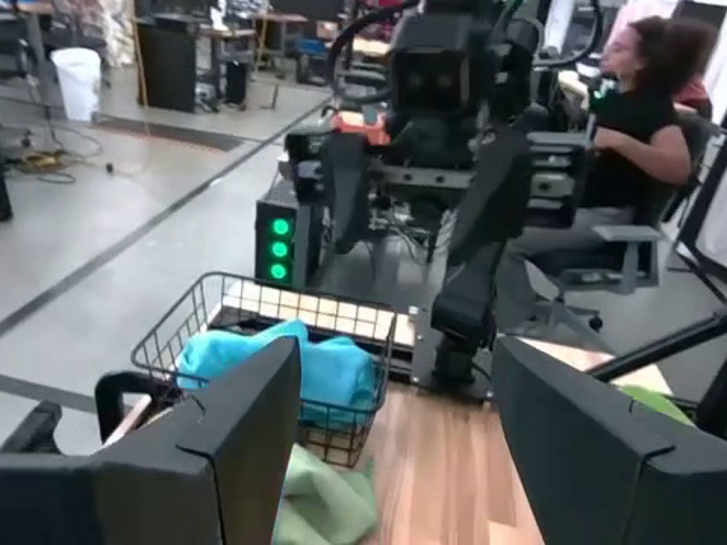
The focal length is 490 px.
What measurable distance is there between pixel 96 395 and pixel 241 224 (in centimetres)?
273.0

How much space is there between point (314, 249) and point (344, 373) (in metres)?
1.651

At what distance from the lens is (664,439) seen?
0.064 metres

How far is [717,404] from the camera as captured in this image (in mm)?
666

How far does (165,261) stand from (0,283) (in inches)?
30.17

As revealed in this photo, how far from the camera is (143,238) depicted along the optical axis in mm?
2914

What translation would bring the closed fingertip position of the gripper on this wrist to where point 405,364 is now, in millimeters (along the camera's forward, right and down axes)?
(653, 56, 122)

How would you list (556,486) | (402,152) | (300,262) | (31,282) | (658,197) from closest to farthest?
(556,486) < (402,152) < (658,197) < (300,262) < (31,282)

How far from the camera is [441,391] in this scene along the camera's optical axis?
2.355 ft

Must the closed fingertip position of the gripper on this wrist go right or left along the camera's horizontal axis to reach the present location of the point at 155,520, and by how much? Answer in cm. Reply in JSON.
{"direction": "left", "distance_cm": 2.7}

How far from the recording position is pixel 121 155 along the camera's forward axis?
13.741 feet

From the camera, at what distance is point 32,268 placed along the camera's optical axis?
97.49 inches

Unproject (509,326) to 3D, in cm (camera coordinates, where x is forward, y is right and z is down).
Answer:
(209.0, 62.0, 22.9)

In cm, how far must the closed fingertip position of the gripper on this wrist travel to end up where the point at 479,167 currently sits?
19.2

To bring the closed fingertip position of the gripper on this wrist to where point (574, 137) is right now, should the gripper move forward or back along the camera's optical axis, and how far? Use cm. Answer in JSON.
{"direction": "forward", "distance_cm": 16.4}

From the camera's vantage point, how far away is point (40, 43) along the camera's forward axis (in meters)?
4.450

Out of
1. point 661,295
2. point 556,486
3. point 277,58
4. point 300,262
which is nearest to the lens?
point 556,486

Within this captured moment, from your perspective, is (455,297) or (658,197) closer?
(455,297)

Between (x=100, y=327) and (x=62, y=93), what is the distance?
368.4 cm

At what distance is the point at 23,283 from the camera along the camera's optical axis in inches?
92.24

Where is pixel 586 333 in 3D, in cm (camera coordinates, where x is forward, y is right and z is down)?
(216.2, 98.3, 27.0)

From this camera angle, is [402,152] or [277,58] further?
[277,58]

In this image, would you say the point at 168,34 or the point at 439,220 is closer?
the point at 439,220

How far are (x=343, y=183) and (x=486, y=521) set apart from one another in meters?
0.447

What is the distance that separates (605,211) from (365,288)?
115.3cm

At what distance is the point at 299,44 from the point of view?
5757 millimetres

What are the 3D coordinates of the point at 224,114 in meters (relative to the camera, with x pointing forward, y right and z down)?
(5.659, -1.606, -1.832)
